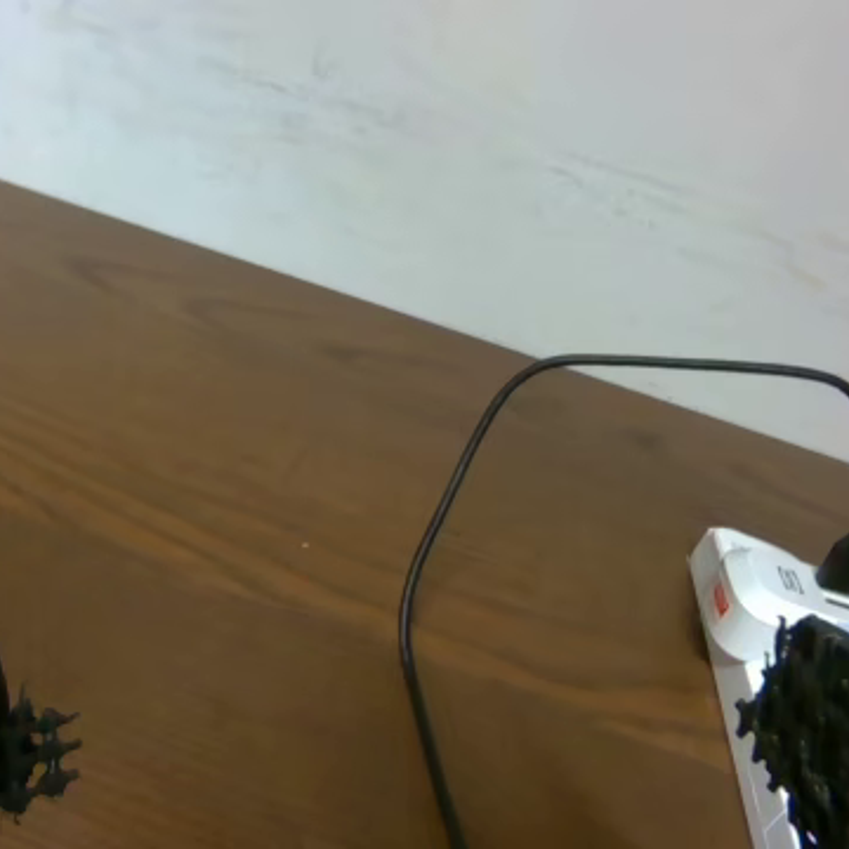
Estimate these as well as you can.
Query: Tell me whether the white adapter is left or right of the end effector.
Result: Right
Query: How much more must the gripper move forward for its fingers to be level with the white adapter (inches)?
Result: 7.7 inches
